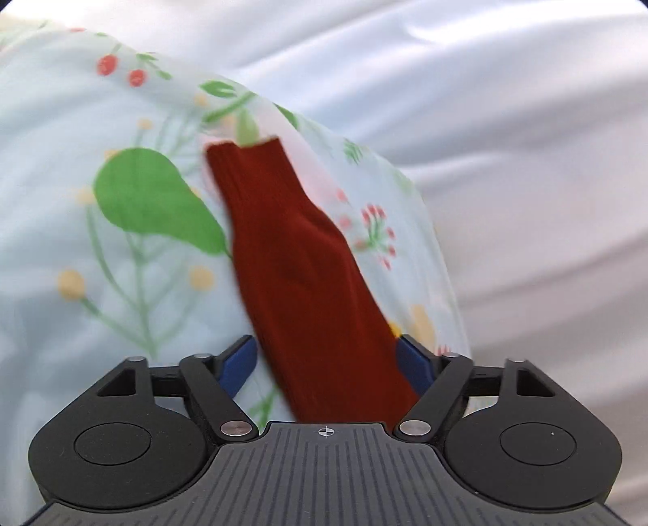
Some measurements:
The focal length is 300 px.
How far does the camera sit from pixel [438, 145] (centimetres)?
39.9 centimetres
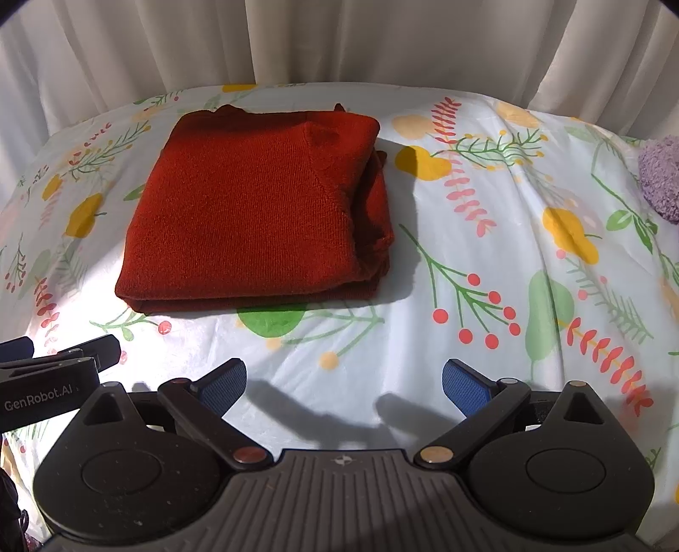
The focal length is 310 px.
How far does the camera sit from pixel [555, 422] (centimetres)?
6.0 centimetres
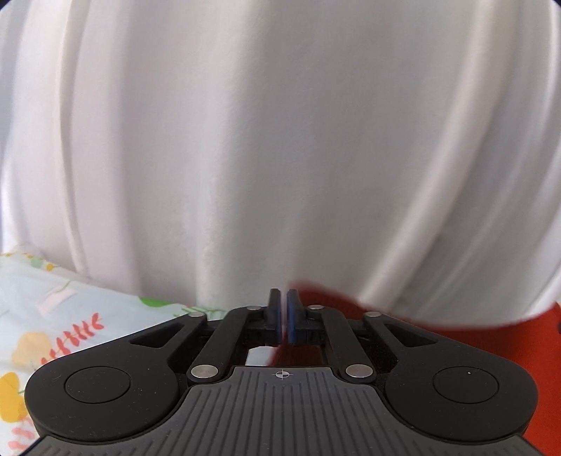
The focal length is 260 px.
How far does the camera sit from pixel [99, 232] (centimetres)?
28.4 centimetres
